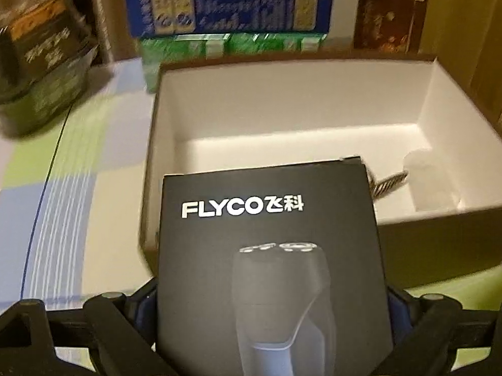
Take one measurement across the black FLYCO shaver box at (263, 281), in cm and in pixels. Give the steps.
Actual size: about 7.4 cm
Opposite edges: (158, 292), (382, 270)
Size in pixels = sqrt((382 - 158)^2 + (292 - 270)^2) = 225 px
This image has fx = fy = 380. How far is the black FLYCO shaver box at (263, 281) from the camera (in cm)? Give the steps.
Distance from the camera = focal length * actual size / size in pixels = 380 * 7.4 / 225 = 12.5 cm
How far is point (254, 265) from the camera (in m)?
0.121
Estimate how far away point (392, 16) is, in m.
0.547
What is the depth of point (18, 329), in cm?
7.6
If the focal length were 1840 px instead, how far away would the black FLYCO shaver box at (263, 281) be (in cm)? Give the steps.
Distance from the camera = focal length * actual size / size in pixels = 1840 * 7.4 / 225 = 60.5 cm
